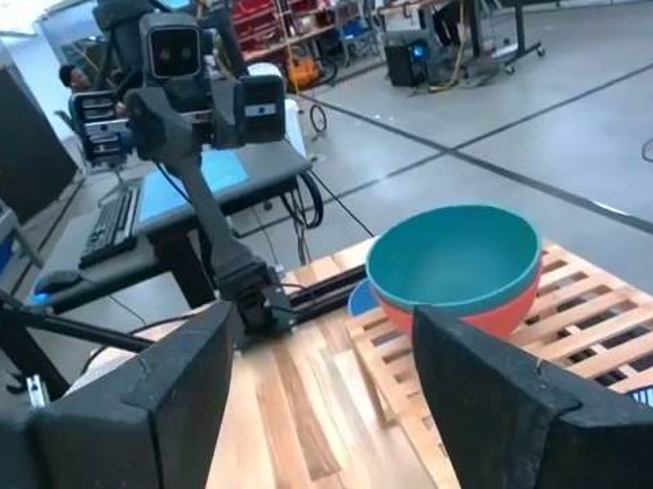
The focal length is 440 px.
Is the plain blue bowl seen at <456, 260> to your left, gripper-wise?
No

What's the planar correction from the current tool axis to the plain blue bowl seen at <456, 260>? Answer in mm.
It's 165mm right and 117mm down in the gripper's frame.

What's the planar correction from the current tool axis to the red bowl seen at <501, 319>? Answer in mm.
To line the gripper up with the red bowl seen at <501, 319> in its own frame, it should move 158mm right and 118mm down.

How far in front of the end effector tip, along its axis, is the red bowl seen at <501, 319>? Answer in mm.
207mm in the pointing direction.

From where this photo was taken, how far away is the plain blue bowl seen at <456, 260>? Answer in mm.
Roughly 457mm from the viewpoint.

